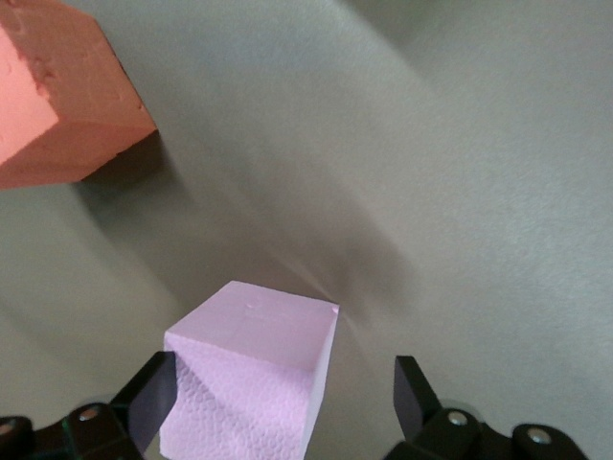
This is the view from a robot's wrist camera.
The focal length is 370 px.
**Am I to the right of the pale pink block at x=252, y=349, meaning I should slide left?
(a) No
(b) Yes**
b

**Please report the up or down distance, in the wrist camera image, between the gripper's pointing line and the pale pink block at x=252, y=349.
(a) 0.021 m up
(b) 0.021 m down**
a

